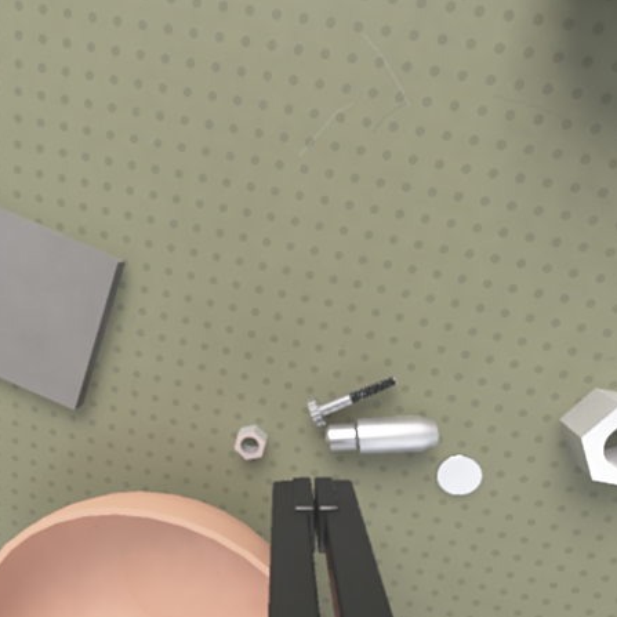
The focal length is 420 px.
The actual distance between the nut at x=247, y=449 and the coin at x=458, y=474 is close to 4 inches.
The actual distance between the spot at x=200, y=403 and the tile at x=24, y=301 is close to 4 inches.
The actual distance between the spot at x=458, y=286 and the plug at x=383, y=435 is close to 3 inches.
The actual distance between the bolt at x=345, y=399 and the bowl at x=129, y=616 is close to 7 inches.
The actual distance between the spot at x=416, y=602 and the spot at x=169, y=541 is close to 5 inches.
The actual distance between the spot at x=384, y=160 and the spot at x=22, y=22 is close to 6 inches.
